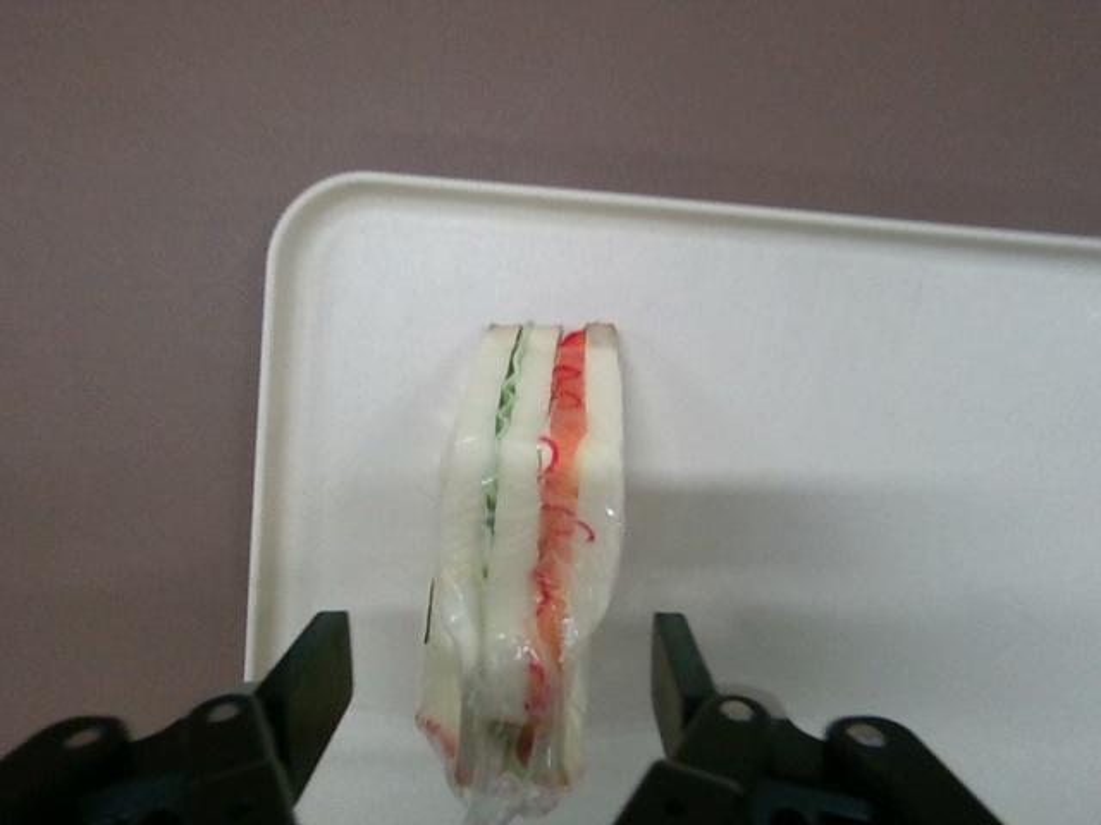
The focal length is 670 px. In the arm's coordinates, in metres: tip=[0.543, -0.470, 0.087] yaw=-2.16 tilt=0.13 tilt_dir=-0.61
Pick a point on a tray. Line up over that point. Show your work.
Tray: pixel (866, 396)
Where the gripper would land: (505, 634)
Gap right in the image ≈ 0.128 m
Gap up in the image ≈ 0.057 m
Image right, in the arm's axes = (cos(yaw), sin(yaw)) = (cos(-2.16), sin(-2.16)) = (-0.556, -0.831)
Image up, in the arm's axes = (-sin(yaw), cos(yaw)) = (0.831, -0.556)
Move = gap right × image right + gap up × image up = 0.128 × (-0.556, -0.831) + 0.057 × (0.831, -0.556) = (-0.024, -0.138) m
Goal = tip + move = (0.543, -0.470) + (-0.024, -0.138) = (0.519, -0.608) m
Distance to move = √((-0.024)² + (-0.138)²) = 0.140 m
Lined up before moving (within 0.02 m)? 0.140 ≥ 0.02, so no
